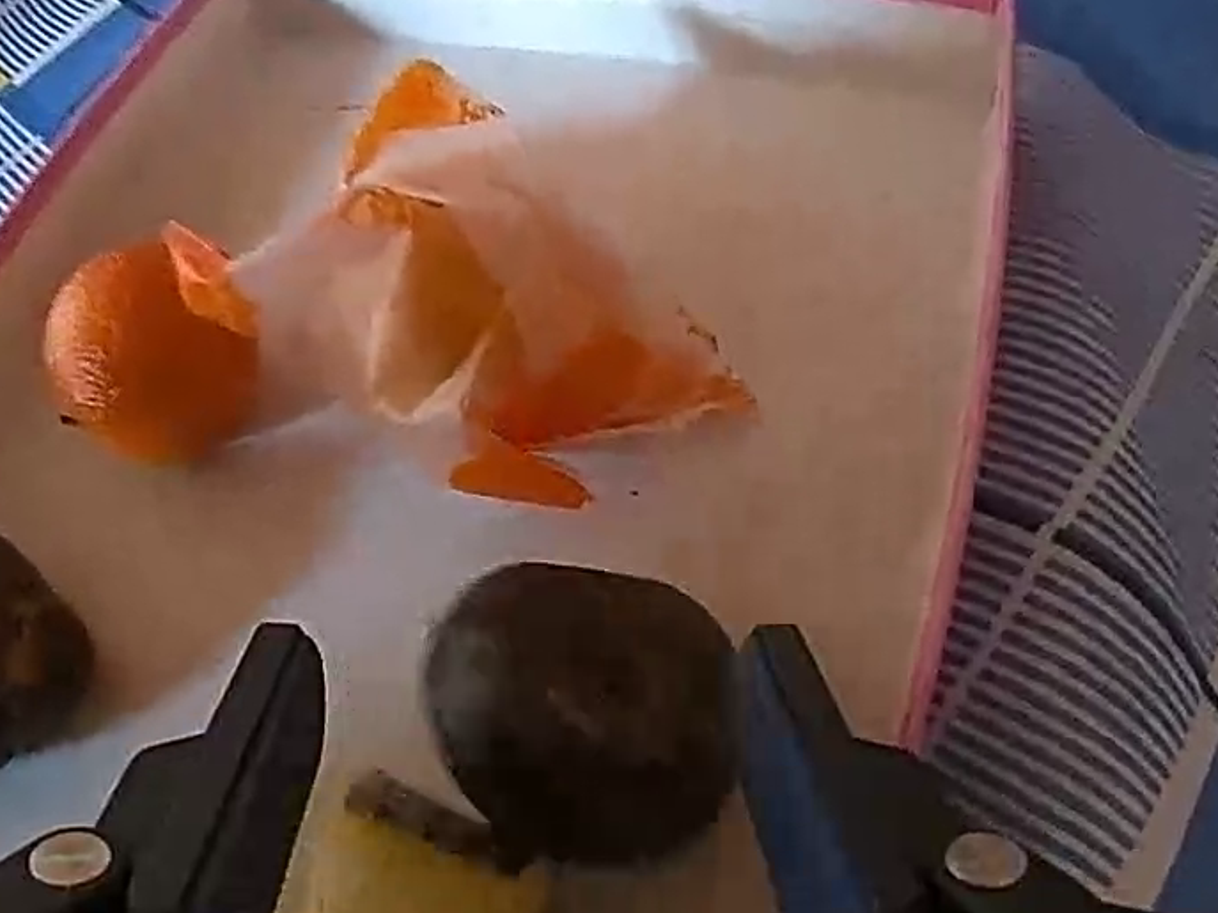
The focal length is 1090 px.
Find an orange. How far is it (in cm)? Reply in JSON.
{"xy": [149, 332], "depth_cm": 17.4}
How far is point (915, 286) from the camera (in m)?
0.18
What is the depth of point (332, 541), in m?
0.18
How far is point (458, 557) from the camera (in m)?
0.18
